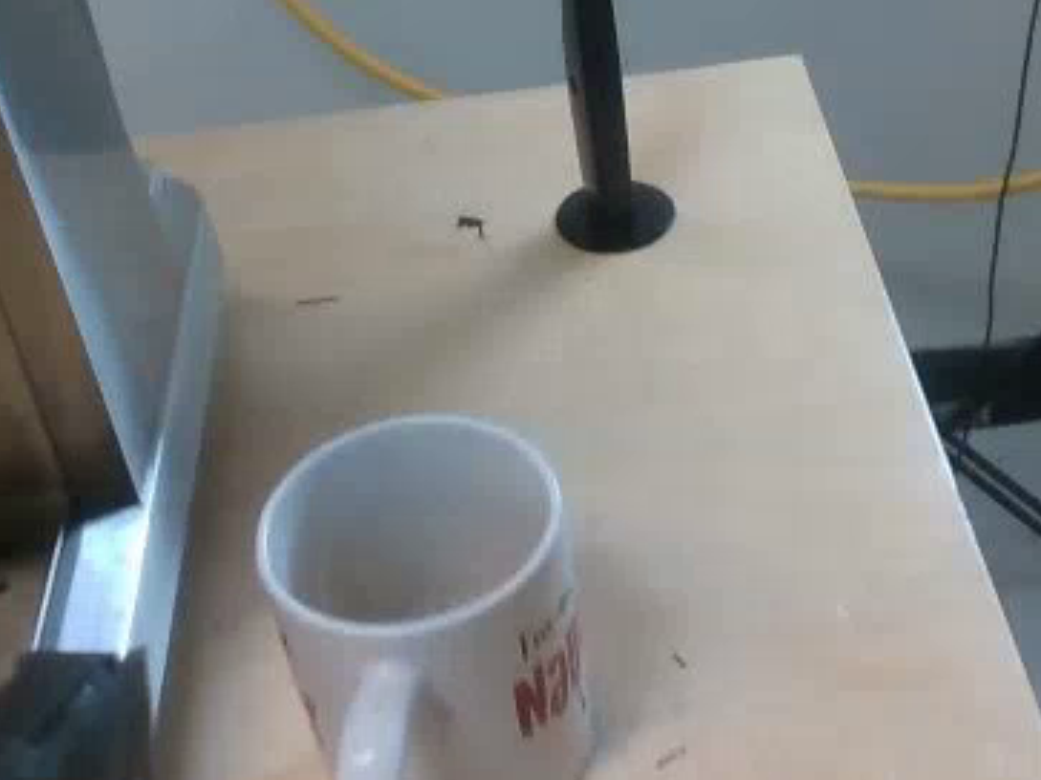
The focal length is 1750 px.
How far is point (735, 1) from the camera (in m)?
1.351
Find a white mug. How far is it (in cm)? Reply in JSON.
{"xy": [411, 540], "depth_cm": 51.7}
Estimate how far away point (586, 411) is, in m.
0.641
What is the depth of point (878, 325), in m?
0.667
